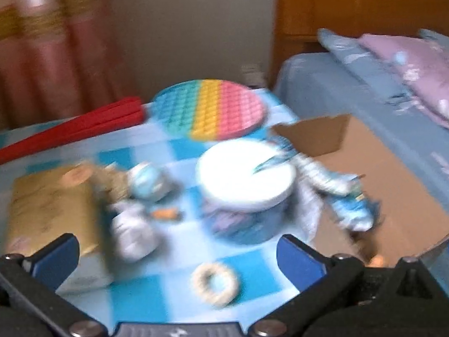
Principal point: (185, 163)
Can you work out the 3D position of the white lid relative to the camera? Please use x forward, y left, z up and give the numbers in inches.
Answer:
(11.9, -1.9, -0.7)
